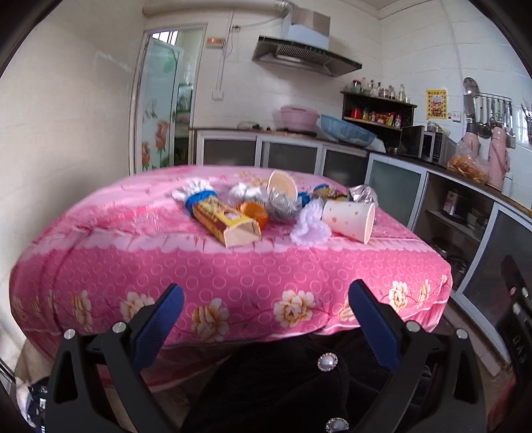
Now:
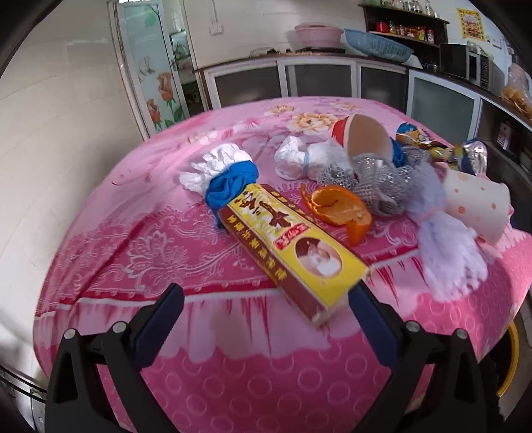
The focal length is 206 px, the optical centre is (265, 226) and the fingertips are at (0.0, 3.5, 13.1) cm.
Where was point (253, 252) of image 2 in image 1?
[205, 222]
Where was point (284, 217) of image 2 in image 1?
[223, 206]
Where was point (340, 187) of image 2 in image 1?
[256, 203]
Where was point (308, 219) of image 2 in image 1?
[233, 208]
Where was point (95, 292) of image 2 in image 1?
[106, 228]
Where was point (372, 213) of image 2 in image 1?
[273, 219]
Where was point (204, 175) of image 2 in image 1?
[187, 193]
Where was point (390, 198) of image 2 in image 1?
[281, 209]
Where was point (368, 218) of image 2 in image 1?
[266, 216]
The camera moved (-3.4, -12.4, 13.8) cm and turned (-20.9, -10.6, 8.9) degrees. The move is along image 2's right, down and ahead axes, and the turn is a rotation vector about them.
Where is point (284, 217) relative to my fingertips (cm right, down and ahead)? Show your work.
In image 1: (223, 206)
Lens distortion: small
With the camera's turn undone = (223, 206) rotated by (20.9, 10.6, -8.9) degrees = (251, 130)
Disparity in y = 130 - 217 = -87 px
Pixels from centre = 130 - 226 = -96 px
Depth = (focal length * move down - pixels from centre * move ahead) / disparity = (206 * (-12.4) - (-96) * 13.8) / (-87) = (-2554.4 - (-1324.8)) / (-87) = -1229.6 / (-87) = 14.1 cm
Right of the camera = (x - centre x) * depth / focal length = (284 - 265) * 14.1 / 206 = 1.3 cm
Down from the camera = (y - centre y) * depth / focal length = (217 - 226) * 14.1 / 206 = -0.6 cm
Offset = (right, down, depth) - fingertips = (1.3, -0.6, 14.1) - (0.0, 3.5, 13.1) = (1.3, -4.1, 1.0) cm
Between the fingers? no
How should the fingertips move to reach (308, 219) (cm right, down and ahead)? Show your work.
In image 1: (233, 208)
Lens distortion: small
With the camera's turn undone = (233, 208) rotated by (20.9, 10.6, -8.9) degrees = (261, 130)
Disparity in y = 130 - 219 = -89 px
Pixels from centre = 130 - 226 = -96 px
Depth = (focal length * move down - pixels from centre * move ahead) / disparity = (206 * (-12.4) - (-96) * 13.8) / (-89) = (-2554.4 - (-1324.8)) / (-89) = -1229.6 / (-89) = 13.8 cm
Right of the camera = (x - centre x) * depth / focal length = (308 - 265) * 13.8 / 206 = 2.9 cm
Down from the camera = (y - centre y) * depth / focal length = (219 - 226) * 13.8 / 206 = -0.5 cm
Offset = (right, down, depth) - fingertips = (2.9, -0.5, 13.8) - (0.0, 3.5, 13.1) = (2.9, -4.0, 0.7) cm
Between the fingers? no
